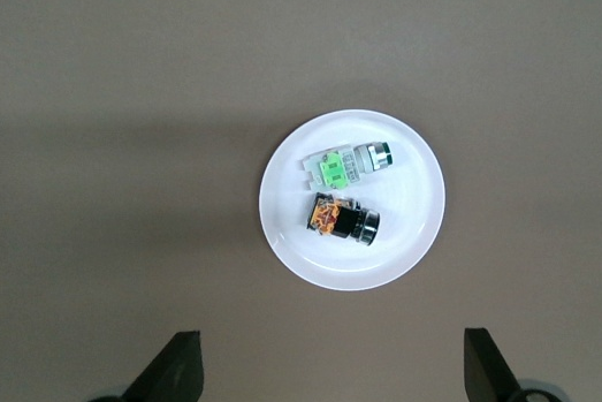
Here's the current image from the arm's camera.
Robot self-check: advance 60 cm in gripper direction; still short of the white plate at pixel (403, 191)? No
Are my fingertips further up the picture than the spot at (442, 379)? Yes
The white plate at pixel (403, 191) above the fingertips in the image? Yes
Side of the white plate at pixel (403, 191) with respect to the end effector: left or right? right
